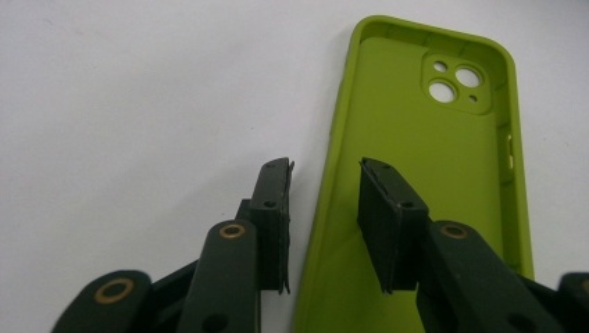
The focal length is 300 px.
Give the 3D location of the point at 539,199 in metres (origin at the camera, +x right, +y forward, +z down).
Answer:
(0.102, 0.125, 0.014)

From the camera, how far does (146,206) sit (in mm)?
114

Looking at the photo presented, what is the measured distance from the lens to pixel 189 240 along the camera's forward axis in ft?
0.361

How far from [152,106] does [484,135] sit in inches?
5.82

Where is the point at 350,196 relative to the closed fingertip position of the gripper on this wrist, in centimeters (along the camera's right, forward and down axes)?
(1.3, 0.7, 0.4)

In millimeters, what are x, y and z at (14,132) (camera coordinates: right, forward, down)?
(-115, 123, -14)

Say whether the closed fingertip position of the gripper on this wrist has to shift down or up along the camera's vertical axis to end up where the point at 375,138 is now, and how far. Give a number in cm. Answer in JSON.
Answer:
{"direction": "up", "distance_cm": 2.0}

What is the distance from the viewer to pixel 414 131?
0.435ft

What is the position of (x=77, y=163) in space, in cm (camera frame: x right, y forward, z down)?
(-8.7, 11.9, -0.1)

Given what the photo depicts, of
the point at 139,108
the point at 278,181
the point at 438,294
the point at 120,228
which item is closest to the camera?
the point at 438,294

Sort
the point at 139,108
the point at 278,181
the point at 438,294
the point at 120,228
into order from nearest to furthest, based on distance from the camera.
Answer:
the point at 438,294 → the point at 278,181 → the point at 120,228 → the point at 139,108

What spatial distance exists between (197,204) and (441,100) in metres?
0.119

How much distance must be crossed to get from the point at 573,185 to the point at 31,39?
0.833ft

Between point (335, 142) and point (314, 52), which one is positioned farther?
point (314, 52)

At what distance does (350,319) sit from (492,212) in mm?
71

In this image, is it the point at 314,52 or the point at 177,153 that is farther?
the point at 314,52

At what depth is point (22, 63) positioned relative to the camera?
136 millimetres

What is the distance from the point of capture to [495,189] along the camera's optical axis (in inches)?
4.88

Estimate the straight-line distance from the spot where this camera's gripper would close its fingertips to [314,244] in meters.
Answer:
0.022

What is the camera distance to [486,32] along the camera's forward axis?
0.162 metres

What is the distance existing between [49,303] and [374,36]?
17.4cm

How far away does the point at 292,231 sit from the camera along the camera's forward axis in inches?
4.48

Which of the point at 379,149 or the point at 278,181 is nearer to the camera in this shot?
the point at 278,181

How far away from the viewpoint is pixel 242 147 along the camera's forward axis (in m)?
0.126

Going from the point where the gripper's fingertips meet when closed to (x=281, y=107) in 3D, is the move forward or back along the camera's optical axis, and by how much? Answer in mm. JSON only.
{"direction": "forward", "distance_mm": 22}

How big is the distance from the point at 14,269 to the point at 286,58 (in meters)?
0.135

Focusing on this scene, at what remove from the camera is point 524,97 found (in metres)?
0.146
